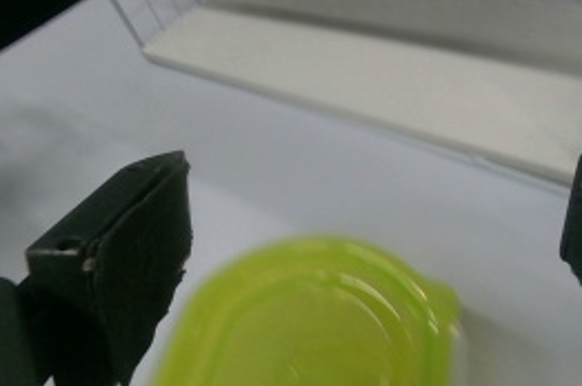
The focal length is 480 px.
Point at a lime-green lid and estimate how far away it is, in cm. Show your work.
Location: (314, 333)
Edges: (176, 330), (452, 330)
Size in the image = 452 - 176 = 276 px
True size ≈ 10.1 cm
Depth = focal length * true size / size in the image = 480 * 10.1 / 276 = 17.6 cm
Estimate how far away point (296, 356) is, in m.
0.168
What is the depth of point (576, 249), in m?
0.084
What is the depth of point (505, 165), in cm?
26.8
